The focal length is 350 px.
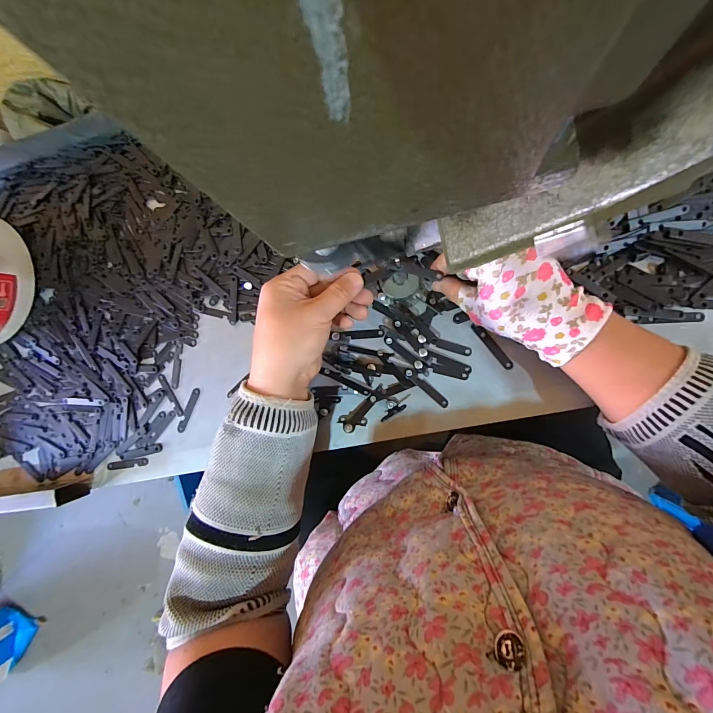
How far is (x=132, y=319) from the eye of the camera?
39.8 centimetres

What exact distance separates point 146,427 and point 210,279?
0.182 m

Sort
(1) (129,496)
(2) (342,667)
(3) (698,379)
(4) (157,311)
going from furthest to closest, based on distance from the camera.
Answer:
(1) (129,496), (4) (157,311), (3) (698,379), (2) (342,667)

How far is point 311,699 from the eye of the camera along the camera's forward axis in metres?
0.177

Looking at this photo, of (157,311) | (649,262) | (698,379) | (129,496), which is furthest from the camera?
(129,496)

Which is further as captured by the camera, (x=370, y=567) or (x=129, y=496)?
(x=129, y=496)

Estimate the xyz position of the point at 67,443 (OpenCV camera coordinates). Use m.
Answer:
(-0.338, 0.102, 0.412)

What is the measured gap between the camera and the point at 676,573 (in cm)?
18.0

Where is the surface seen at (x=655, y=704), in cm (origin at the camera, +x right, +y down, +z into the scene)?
(12.2, 14.1, 14.3)

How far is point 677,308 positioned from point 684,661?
0.899 feet

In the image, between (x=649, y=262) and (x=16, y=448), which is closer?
(x=649, y=262)

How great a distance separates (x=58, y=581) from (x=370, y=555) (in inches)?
70.07

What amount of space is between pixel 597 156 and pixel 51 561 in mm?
2008

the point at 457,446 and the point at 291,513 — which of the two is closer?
the point at 291,513

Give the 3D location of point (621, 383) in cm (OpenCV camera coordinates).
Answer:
(19.9, 2.0, 26.5)

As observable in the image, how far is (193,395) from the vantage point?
0.387 meters

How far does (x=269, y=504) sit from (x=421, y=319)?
0.211 meters

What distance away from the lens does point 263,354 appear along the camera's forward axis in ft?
0.896

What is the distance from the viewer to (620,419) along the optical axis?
10.81 inches

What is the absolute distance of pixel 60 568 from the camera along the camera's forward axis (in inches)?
54.29

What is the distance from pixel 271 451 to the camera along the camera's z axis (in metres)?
0.274

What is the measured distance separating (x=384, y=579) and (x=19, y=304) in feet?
1.604

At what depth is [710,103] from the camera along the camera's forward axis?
93 millimetres
